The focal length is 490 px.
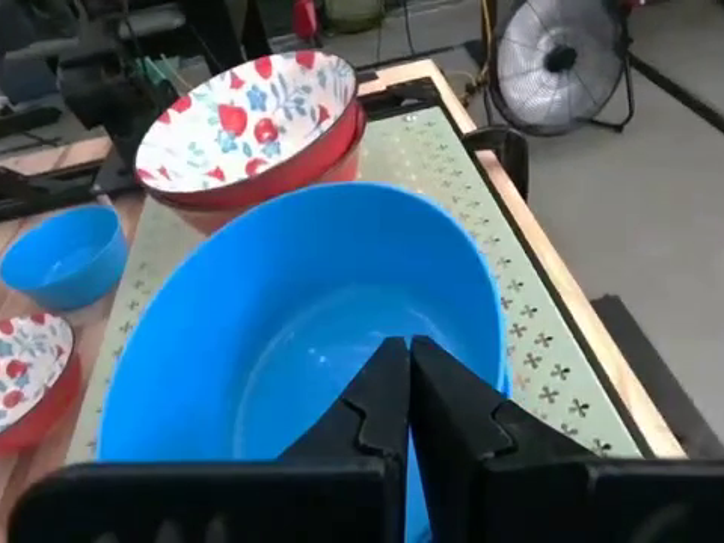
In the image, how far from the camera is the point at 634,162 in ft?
6.14

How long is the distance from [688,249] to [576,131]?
776 mm

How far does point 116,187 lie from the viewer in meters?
0.59

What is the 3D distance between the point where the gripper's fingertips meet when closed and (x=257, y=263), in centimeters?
8.3

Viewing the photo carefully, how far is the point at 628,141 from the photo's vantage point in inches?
77.91

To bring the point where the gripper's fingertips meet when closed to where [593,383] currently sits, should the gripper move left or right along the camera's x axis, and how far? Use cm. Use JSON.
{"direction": "right", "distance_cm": 7.7}

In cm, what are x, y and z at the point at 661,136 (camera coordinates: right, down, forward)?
(121.3, -54.7, 195.5)

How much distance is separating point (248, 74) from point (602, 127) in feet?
7.05

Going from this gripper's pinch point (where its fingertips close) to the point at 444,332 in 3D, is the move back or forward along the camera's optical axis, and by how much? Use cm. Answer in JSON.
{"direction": "forward", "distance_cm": 4.7}

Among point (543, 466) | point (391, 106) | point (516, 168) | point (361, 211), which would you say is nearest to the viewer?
point (543, 466)

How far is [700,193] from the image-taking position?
1686 mm

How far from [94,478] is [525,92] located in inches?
82.32

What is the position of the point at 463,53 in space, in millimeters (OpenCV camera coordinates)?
(604, -1292, 2878)

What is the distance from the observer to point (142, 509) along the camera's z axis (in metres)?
0.04

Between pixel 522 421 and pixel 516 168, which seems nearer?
pixel 522 421

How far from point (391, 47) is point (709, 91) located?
5.930 ft

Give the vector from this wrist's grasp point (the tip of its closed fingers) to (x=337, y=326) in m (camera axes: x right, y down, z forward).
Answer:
(-0.020, 0.001, 0.068)

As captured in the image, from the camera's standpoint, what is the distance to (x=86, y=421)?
0.21 m

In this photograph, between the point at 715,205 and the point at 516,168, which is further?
the point at 715,205

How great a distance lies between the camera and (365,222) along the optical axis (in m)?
0.16

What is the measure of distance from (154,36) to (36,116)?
8.320ft

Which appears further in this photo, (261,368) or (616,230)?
(616,230)

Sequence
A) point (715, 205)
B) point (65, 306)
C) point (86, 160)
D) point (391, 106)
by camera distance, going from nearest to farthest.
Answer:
point (65, 306)
point (391, 106)
point (86, 160)
point (715, 205)

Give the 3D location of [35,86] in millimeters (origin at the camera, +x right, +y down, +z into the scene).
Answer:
(-1536, -869, 2273)

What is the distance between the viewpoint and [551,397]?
0.18 metres

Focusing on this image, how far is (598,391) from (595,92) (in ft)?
6.75

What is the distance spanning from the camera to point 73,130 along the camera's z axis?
115.11 inches
